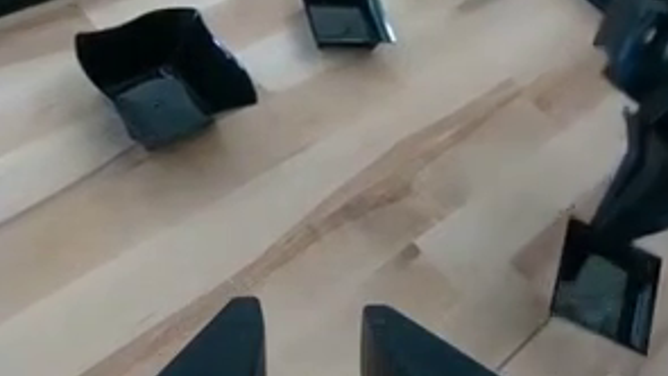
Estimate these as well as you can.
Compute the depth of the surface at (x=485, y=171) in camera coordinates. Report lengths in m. That's 0.508 meters.
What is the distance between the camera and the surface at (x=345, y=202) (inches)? Roughly 18.0 inches from the viewpoint.
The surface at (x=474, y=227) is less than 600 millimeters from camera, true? Yes
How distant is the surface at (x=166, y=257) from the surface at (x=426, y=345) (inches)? They're about 12.7 inches apart.
